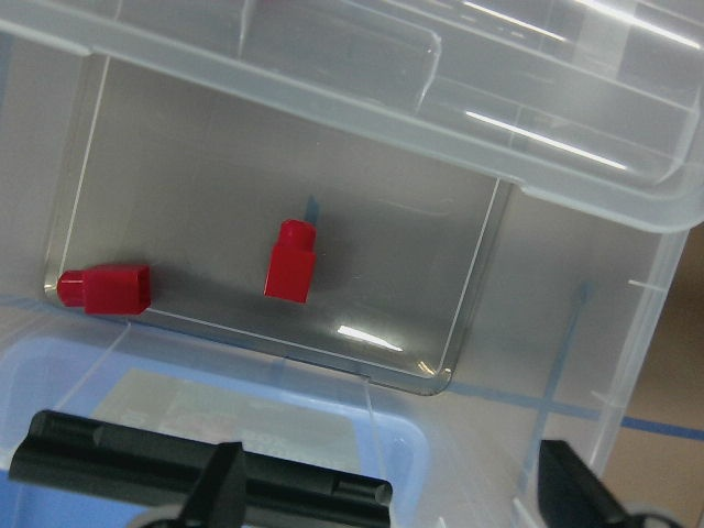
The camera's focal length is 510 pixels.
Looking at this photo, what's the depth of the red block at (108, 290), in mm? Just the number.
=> 346
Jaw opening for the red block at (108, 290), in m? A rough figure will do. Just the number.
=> 0.03
